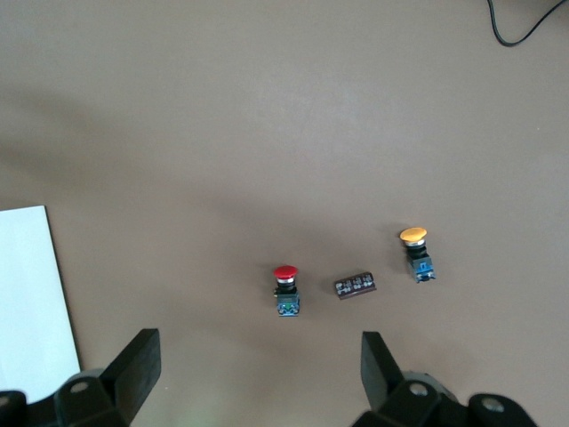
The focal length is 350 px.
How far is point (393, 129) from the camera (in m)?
0.529
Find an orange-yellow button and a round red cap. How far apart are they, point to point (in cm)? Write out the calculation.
Orange-yellow button: at (413, 235), depth ≈ 52.2 cm
Round red cap: at (287, 271), depth ≈ 55.8 cm
Offset across the image ≈ 20.1 cm
Depth offset = 55.8 - 52.2 = 3.6 cm
Straight-line distance = √(offset across the image² + depth offset²) = √(20.1² + 3.6²) = 20.4 cm
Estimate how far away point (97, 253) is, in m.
0.606
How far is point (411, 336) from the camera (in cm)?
57.8
